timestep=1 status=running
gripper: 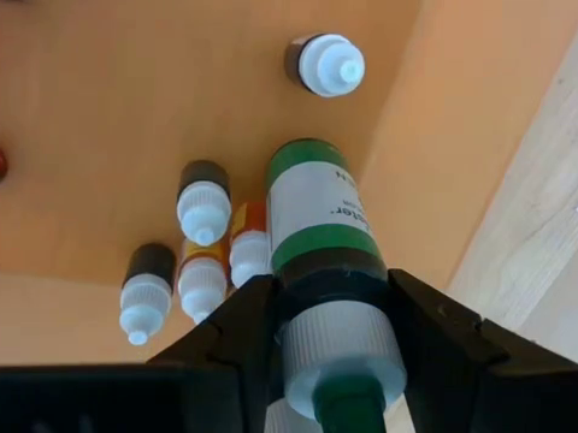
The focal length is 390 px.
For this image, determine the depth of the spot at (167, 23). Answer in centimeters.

Estimated at 13.0 centimetres.

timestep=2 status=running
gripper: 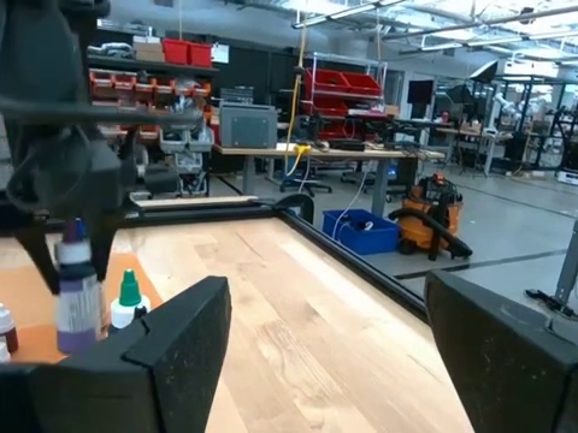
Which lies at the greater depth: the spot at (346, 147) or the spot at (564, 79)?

It would be the spot at (564, 79).

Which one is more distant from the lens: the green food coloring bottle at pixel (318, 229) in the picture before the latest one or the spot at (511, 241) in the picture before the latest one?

The farther one is the spot at (511, 241) in the picture before the latest one.

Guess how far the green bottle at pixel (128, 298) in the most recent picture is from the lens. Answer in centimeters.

The depth is 28.6 centimetres.

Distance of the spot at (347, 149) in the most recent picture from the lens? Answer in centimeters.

Its depth is about 272.5 centimetres.

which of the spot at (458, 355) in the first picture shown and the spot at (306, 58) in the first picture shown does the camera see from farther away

The spot at (306, 58) in the first picture shown is deeper.

